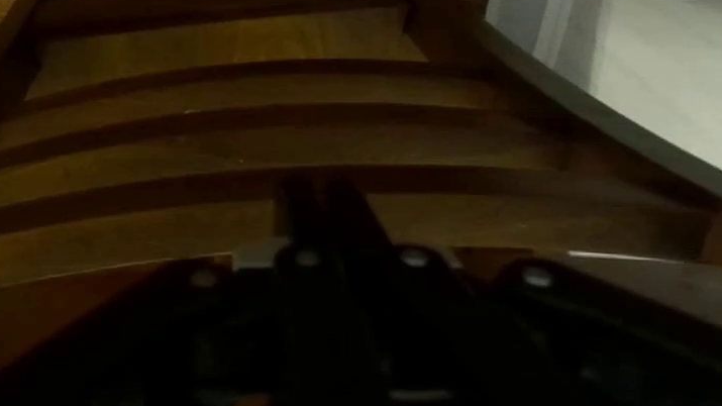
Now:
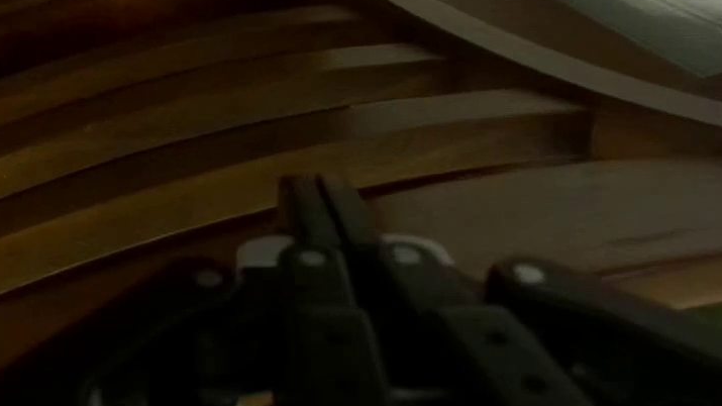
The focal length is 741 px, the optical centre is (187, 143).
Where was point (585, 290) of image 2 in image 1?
on the gripper
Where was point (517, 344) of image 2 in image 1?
on the gripper
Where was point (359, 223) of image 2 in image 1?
on the gripper
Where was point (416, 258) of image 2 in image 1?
on the gripper
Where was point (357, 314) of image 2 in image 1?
on the gripper
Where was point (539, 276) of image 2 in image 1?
on the gripper
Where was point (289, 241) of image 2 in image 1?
on the gripper
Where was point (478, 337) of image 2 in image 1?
on the gripper
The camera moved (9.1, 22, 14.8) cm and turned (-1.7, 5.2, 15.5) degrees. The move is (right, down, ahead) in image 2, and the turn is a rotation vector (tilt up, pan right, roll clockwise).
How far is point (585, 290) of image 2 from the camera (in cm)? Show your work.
In image 1: it moves with the camera, so can't triangulate
Depth ≈ 11.6 cm
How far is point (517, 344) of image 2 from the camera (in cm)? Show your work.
In image 1: it moves with the camera, so can't triangulate
Depth ≈ 9.6 cm
